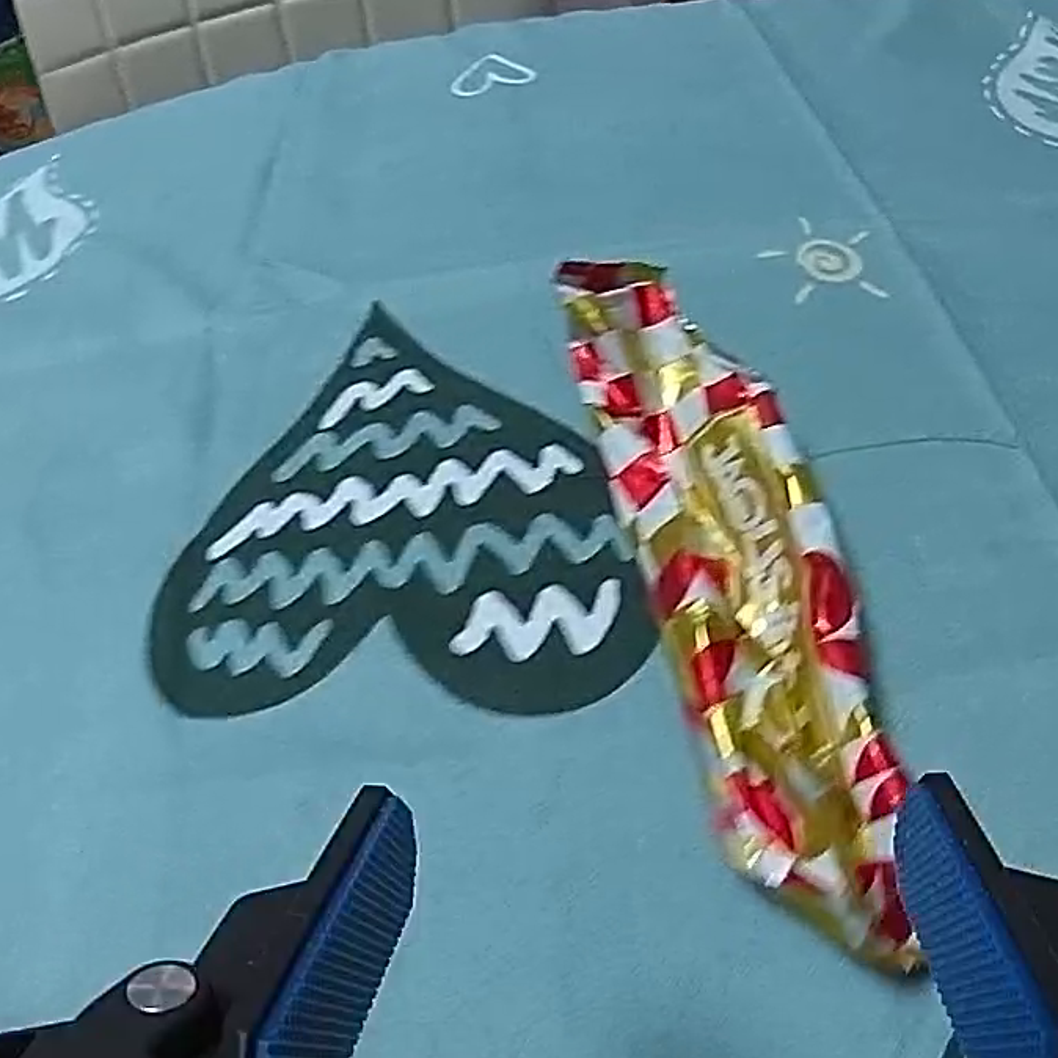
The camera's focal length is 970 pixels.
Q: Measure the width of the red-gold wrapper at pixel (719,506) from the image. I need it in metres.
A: My estimate is 0.045 metres.
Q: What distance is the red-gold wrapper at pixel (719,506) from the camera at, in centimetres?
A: About 23.6 centimetres from the camera.
